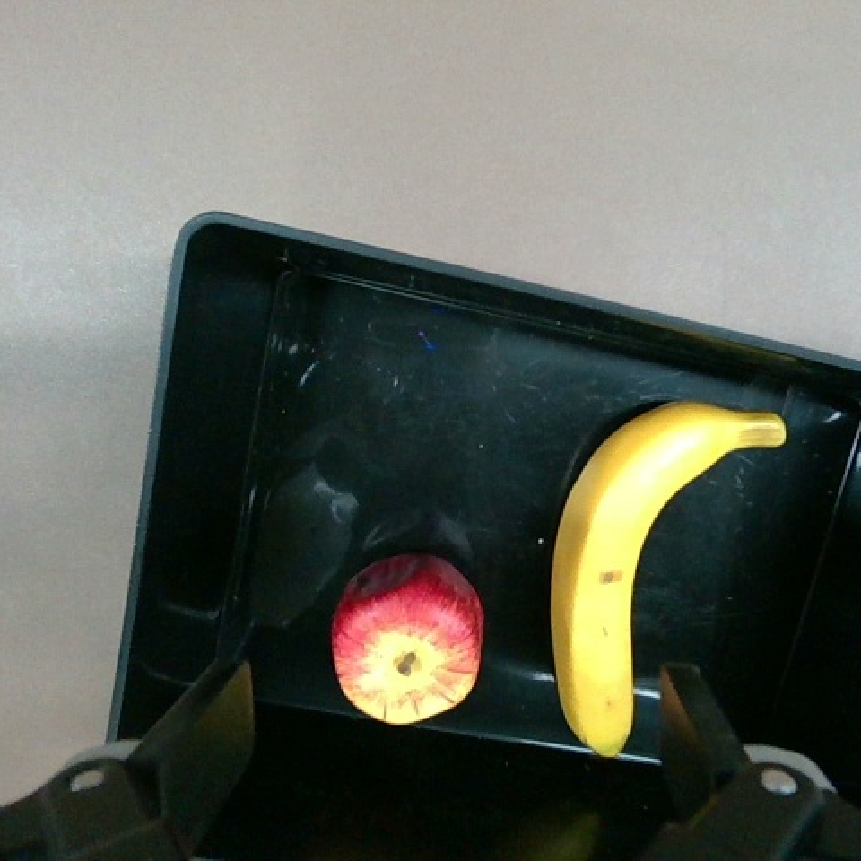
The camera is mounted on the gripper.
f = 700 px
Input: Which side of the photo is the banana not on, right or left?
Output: Left.
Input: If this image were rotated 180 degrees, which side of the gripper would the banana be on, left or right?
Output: Left.
